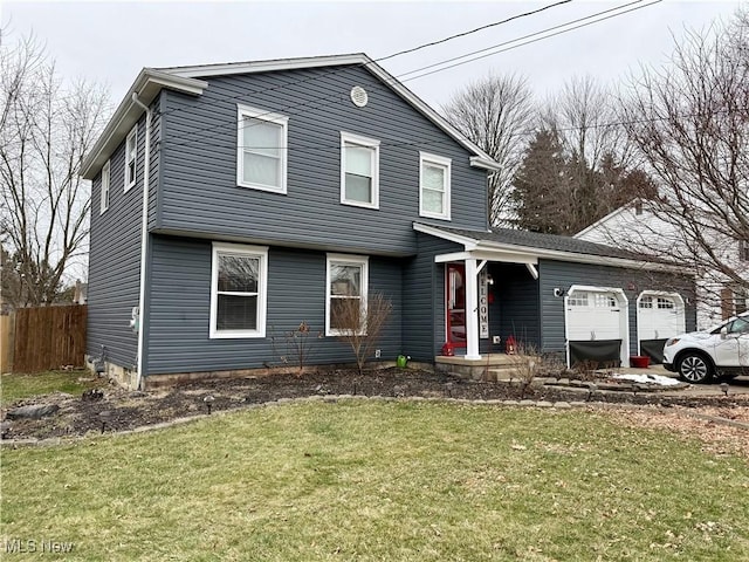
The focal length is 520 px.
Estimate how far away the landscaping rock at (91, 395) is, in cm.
835.2
